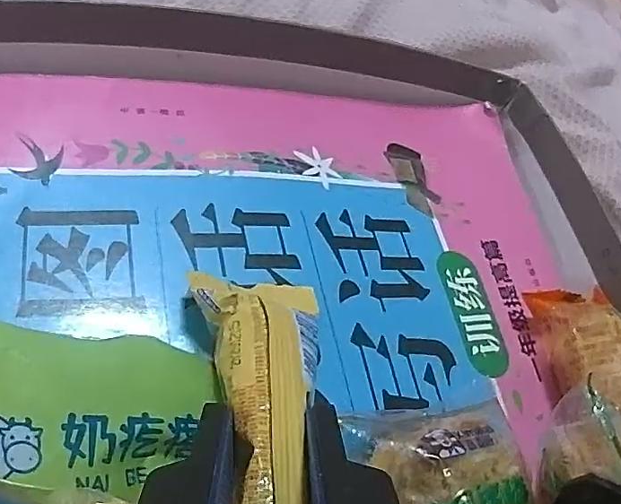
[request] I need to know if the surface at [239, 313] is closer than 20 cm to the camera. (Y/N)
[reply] Y
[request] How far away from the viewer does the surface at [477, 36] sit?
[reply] Approximately 29.7 cm.
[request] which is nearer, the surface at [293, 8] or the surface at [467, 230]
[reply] The nearer one is the surface at [467, 230].
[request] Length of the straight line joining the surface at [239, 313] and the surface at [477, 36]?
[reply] My estimate is 24.4 cm.
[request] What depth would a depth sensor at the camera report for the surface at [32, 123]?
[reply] It's 17.2 cm away.
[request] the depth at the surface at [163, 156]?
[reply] The surface at [163, 156] sits about 18.5 cm away.
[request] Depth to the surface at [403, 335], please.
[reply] Around 18.0 cm.
